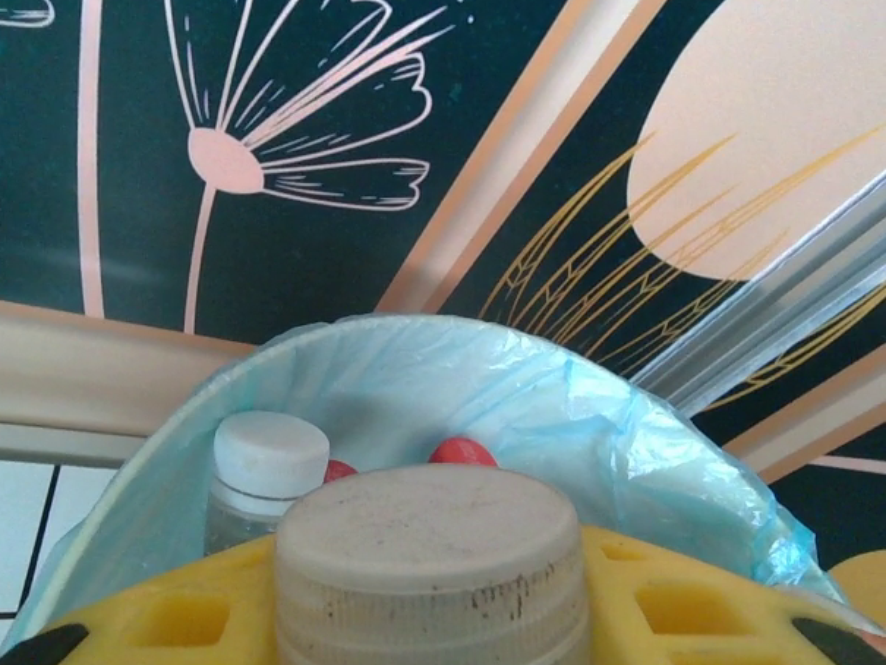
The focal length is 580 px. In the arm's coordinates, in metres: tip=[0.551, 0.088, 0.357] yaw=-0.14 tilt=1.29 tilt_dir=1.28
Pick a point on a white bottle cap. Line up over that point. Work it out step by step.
White bottle cap: pixel (428, 576)
Going straight down, the gripper lands at: (429, 561)
Offset right in the image ≈ -0.013 m
Offset up in the image ≈ -0.015 m
Image right, in the arm's axes = (cos(yaw), sin(yaw)) = (cos(-0.14), sin(-0.14)) = (0.990, -0.140)
Image up, in the arm's axes = (-sin(yaw), cos(yaw)) = (0.140, 0.990)
Move = offset right × image right + offset up × image up = -0.013 × (0.990, -0.140) + (-0.015) × (0.140, 0.990) = (-0.015, -0.013) m
Target = tip + move = (0.551, 0.088) + (-0.015, -0.013) = (0.536, 0.075) m
Length of the move = √((-0.015)² + (-0.013)²) = 0.01985 m
Lined up to begin with (within 0.02 m)? 0.01985 < 0.02, so yes
